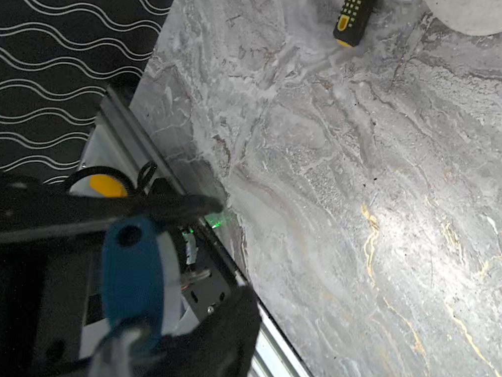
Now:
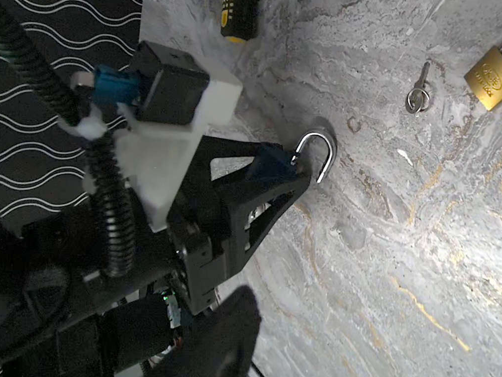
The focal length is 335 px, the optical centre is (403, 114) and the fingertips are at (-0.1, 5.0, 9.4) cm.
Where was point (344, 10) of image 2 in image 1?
[470, 78]
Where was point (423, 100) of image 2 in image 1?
out of view
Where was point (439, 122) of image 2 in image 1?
out of view
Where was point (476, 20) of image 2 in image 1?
out of view
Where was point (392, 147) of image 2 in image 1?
[482, 212]
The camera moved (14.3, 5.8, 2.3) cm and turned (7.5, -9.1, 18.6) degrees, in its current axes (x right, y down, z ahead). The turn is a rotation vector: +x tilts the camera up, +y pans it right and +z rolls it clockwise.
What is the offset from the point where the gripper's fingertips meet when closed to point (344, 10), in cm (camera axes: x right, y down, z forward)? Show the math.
Same point in image 1: (470, 78)
Lens distortion: small
With the camera's turn undone = (470, 78) rotated by (-7.5, 9.1, -18.6) degrees = (517, 92)
Parallax in x = 517 - 344 = 173 px
Pixels from centre = 517 - 403 = 114 px
Depth = (focal length * move right - pixels from centre * move ahead) / parallax = (335 * 14.3 - 114 * 2.3) / 173 = (4790.5 - 262.2) / 173 = 4528.3 / 173 = 26.2 cm
Right of the camera: about -4.6 cm
Down from the camera: about -7.6 cm
Offset = (right, down, depth) - fingertips = (-4.6, -7.6, 26.2) - (-0.1, 5.0, 9.4) = (-4.5, -12.6, 16.8) cm
Is that point where the fingertips would close? no
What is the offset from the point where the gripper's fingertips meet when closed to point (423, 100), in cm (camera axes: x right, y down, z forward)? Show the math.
Same point in image 1: out of view, so can't triangulate
Depth: about 21.7 cm
Right of the camera = (x - centre x) * depth / focal length = (423 - 403) * 21.7 / 335 = 1.3 cm
Down from the camera = (y - centre y) * depth / focal length = (100 - 114) * 21.7 / 335 = -0.9 cm
Offset = (right, down, depth) - fingertips = (1.3, -0.9, 21.7) - (-0.1, 5.0, 9.4) = (1.4, -5.9, 12.3) cm
Is that point where the fingertips would close? no
